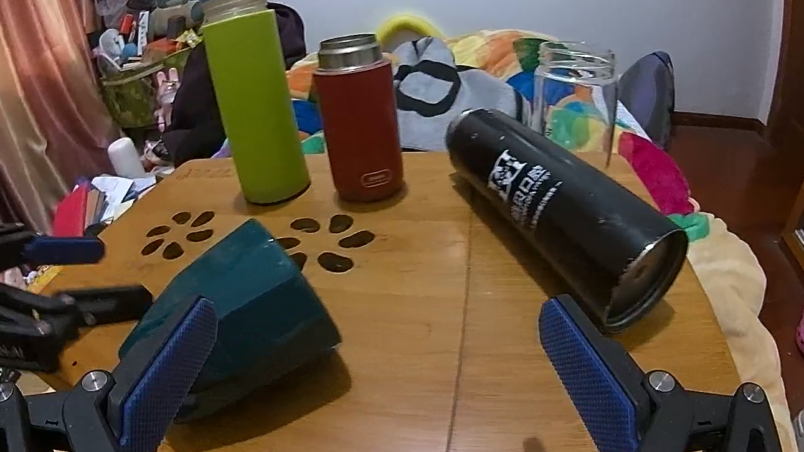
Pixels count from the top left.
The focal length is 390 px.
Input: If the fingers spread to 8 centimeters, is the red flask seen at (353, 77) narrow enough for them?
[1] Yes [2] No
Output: [1] Yes
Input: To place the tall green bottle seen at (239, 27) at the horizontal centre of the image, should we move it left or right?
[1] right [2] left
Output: [1] right
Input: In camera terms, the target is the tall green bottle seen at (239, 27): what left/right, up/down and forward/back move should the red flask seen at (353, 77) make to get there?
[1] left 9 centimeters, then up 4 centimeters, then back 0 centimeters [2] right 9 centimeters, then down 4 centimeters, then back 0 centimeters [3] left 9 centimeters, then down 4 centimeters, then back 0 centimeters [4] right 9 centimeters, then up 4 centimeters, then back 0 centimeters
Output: [1] left 9 centimeters, then up 4 centimeters, then back 0 centimeters
